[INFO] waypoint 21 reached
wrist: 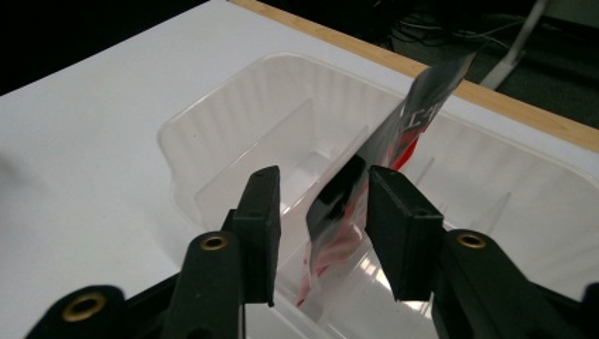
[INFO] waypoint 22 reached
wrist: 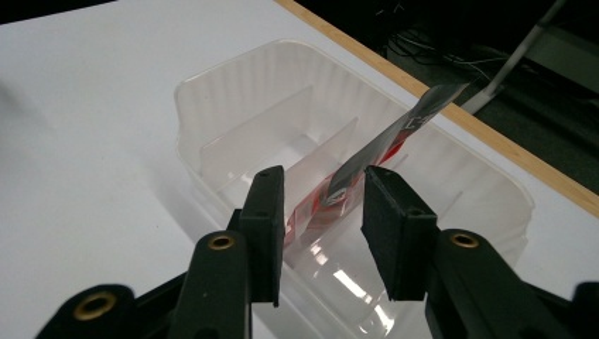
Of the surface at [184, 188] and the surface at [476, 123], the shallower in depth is the surface at [184, 188].
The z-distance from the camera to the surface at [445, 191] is 24.7 cm.
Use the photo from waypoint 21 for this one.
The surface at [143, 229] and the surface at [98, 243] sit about 3.6 cm from each other.
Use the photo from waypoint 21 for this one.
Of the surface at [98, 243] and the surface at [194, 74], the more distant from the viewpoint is the surface at [194, 74].
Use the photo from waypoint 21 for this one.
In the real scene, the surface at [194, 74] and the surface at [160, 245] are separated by 22.9 cm, point to point.
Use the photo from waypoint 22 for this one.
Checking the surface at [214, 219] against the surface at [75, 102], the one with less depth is the surface at [214, 219].
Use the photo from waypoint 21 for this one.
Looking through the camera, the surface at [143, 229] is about 25.6 cm away.
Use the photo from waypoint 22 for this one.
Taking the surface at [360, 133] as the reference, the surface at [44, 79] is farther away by 4.7 cm.
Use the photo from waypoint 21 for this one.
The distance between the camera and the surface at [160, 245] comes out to 24.7 cm.
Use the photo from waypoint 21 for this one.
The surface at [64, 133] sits 32.7 cm from the camera.
